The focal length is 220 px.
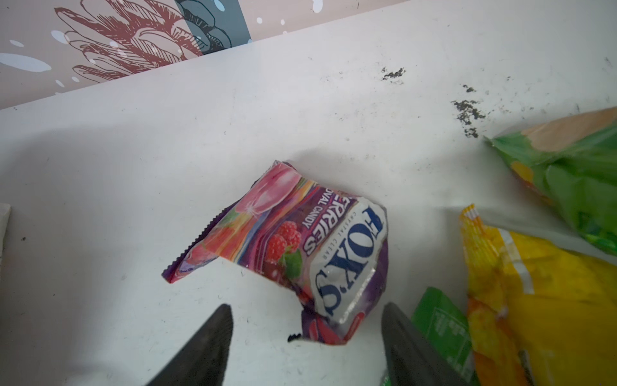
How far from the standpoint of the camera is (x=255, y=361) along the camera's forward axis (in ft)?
0.515

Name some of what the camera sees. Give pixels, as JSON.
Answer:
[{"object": "green packet", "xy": [574, 174]}]

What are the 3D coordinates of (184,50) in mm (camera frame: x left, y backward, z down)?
(204, -360, -218)

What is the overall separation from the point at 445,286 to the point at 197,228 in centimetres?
21.8

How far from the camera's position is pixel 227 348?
91mm

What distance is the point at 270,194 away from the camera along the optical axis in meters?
0.134

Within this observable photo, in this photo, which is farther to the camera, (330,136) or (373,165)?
(330,136)

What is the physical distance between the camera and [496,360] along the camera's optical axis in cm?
10.1

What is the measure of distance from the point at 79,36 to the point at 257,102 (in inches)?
12.25

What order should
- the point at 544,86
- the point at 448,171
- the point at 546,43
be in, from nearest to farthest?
the point at 448,171 → the point at 544,86 → the point at 546,43

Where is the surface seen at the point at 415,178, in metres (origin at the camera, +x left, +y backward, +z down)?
(-0.100, -0.198, -0.011)

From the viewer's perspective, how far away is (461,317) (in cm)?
12.8

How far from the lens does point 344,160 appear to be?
8.63 inches

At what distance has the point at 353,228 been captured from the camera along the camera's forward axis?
12.7 centimetres

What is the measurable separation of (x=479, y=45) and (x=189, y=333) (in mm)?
410

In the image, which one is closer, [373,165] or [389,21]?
[373,165]

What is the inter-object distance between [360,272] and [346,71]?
0.244m

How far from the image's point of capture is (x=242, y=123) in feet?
0.880
